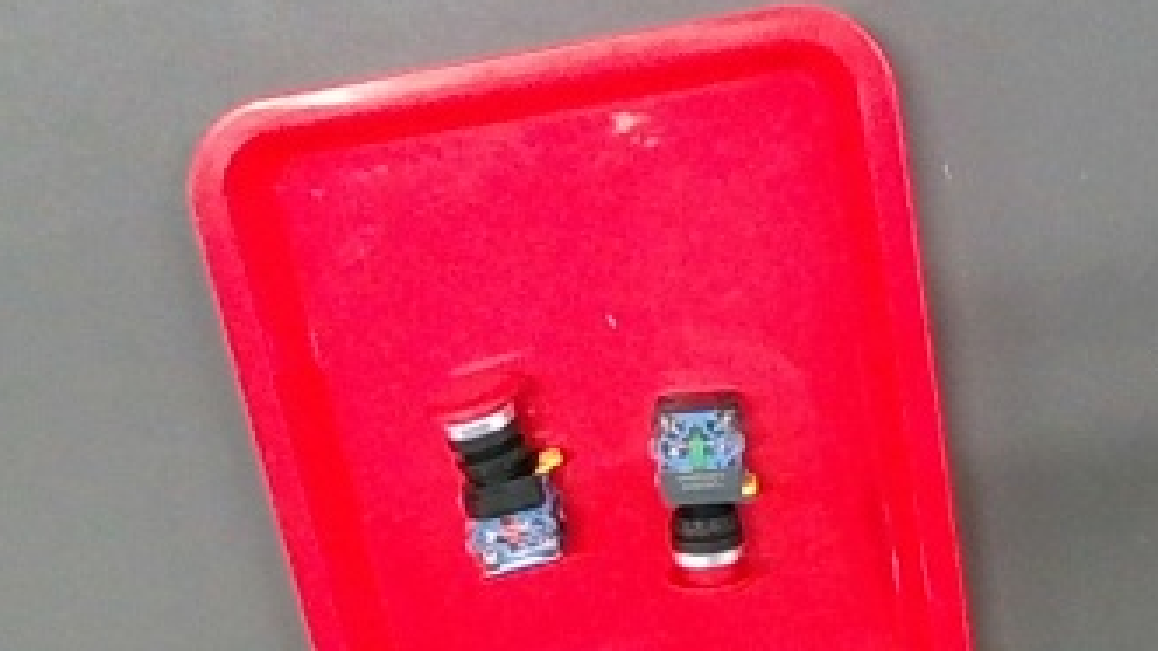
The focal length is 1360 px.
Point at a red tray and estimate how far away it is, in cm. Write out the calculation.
Pixel: (610, 225)
Endpoints: (277, 506), (936, 391)
Apparent size = √((936 − 277)² + (506 − 391)²) = 669 px
Real size ≈ 26.5 cm
Depth = focal length × real size / apparent size = 1360 × 26.5 / 669 = 53.9 cm
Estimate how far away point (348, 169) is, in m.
0.53
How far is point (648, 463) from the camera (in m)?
0.56
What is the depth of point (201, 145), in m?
0.51
